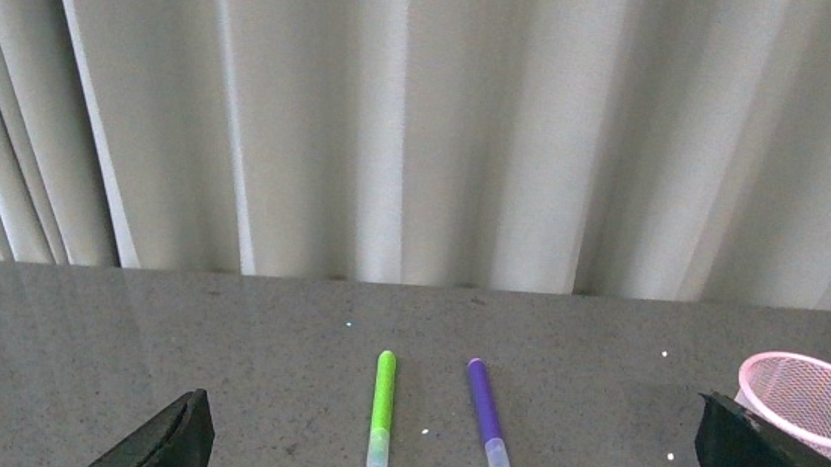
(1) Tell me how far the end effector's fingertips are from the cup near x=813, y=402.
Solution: Around 17.7 in.
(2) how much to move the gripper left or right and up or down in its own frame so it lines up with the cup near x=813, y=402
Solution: 11.7 in right and 8.6 in down.
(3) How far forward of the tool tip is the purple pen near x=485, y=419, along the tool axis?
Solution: Around 11.4 in.
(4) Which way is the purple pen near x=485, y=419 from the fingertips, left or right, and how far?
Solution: 2.6 in right.
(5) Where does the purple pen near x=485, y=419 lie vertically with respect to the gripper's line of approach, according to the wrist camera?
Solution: 10.3 in down.
